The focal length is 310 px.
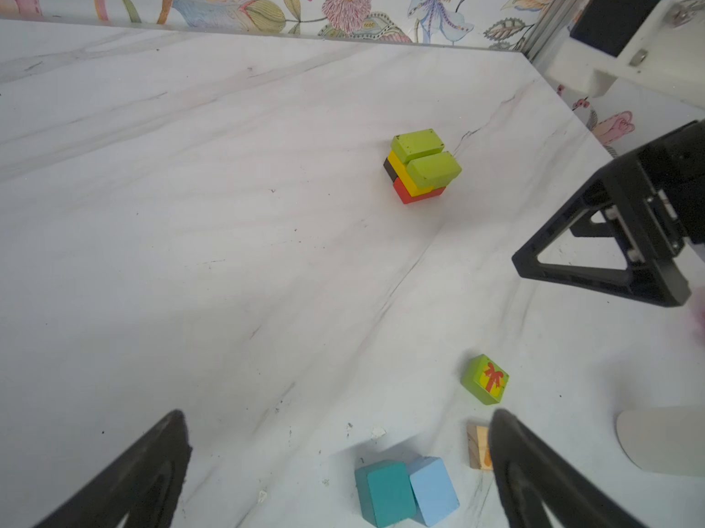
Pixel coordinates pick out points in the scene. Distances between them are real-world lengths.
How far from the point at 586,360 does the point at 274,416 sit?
0.33 m

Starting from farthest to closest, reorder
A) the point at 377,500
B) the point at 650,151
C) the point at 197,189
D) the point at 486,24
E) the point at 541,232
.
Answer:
the point at 486,24 > the point at 197,189 > the point at 377,500 > the point at 541,232 > the point at 650,151

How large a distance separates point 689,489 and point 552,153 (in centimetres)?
42.9

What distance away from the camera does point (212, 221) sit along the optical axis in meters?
0.30

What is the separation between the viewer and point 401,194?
37.7 centimetres

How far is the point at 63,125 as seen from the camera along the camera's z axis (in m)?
0.30

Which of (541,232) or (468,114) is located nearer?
(541,232)

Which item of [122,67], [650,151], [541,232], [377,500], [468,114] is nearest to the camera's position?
[650,151]

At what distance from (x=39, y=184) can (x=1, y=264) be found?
0.254ft

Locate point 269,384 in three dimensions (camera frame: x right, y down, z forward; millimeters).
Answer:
(-67, 91, 249)

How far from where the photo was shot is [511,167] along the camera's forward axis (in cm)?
47.2

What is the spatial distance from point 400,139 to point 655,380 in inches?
15.04

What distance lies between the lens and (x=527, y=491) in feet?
0.27

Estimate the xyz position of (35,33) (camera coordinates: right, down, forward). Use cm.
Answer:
(-37.7, -25.7, 34.1)

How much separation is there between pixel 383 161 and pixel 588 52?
24.9 centimetres

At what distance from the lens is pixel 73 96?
0.32 metres

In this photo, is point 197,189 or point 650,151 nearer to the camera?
point 650,151

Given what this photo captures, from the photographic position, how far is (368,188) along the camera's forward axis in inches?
14.73

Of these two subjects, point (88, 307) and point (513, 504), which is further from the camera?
point (88, 307)

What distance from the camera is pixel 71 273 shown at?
243mm

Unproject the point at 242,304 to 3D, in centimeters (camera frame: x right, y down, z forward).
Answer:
(-9.8, 3.3, 27.1)

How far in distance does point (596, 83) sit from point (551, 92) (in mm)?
563

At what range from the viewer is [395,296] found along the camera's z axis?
0.32 m
